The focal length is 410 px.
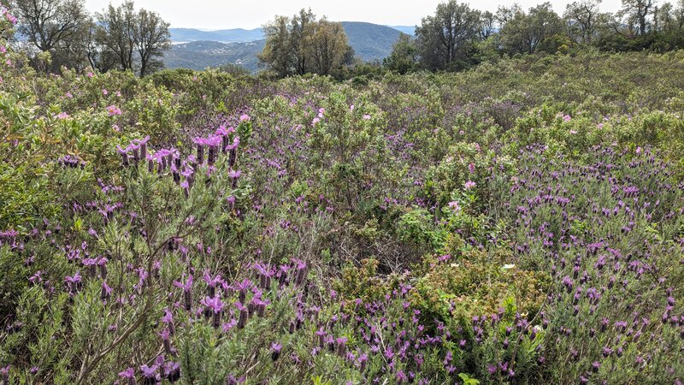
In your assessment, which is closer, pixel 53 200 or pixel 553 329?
pixel 553 329

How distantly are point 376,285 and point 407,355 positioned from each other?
1.83 ft

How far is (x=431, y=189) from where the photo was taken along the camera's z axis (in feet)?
16.5

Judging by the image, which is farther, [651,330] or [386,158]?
[386,158]

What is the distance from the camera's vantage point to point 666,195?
473 centimetres

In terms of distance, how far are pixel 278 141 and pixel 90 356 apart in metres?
4.70

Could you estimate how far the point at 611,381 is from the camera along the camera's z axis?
220cm

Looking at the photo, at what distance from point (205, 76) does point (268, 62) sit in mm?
30649

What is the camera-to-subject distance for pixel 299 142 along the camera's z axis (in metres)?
6.53

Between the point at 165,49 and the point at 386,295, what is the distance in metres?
43.7

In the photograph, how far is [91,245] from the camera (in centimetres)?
304

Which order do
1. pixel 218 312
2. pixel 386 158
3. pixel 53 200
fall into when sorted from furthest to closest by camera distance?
pixel 386 158 > pixel 53 200 > pixel 218 312

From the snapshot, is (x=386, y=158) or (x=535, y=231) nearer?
(x=535, y=231)

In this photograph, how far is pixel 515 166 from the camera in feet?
18.0

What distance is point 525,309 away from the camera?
104 inches

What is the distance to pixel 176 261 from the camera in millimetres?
1894

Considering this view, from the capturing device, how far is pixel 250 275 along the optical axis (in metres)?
2.71

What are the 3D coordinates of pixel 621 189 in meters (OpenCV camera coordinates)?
(3.27, -0.04, 4.79)

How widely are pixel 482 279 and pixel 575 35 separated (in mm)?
50463

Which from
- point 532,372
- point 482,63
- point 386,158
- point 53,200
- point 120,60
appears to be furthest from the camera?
point 120,60

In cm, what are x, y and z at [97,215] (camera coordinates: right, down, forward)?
(-187, 17, 312)

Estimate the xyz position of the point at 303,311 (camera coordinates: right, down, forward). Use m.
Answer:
(-0.25, 0.78, 2.67)

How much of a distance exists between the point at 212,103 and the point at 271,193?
4742 mm
